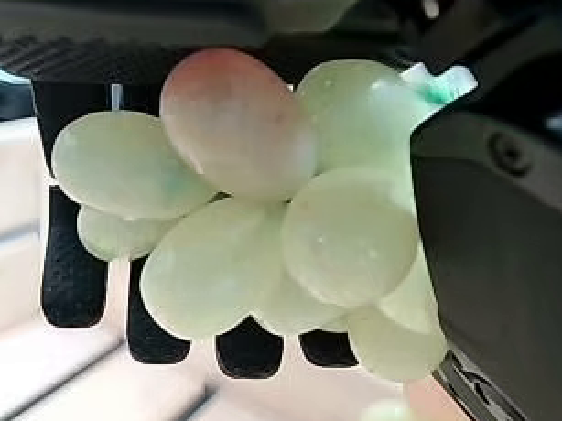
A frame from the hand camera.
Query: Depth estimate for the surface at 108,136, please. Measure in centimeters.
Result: 8.8 cm
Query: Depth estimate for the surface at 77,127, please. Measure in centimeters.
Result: 8.9 cm
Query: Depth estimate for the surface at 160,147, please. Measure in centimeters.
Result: 8.9 cm
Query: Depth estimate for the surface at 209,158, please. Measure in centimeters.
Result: 8.5 cm
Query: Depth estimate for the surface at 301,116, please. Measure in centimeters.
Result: 8.9 cm
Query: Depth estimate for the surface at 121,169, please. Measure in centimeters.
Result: 8.7 cm
